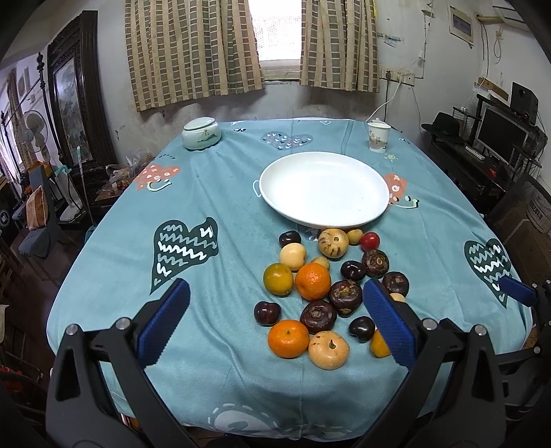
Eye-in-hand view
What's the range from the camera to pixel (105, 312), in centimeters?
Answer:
The depth is 22.5 cm.
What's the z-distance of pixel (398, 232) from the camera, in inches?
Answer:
I'd say 12.8 in.
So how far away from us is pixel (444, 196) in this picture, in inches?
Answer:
Close to 14.8 in.
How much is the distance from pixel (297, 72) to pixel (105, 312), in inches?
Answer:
It comes to 53.0 in.
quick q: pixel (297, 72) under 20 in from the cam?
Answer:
No.
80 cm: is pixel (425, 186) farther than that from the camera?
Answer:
No.
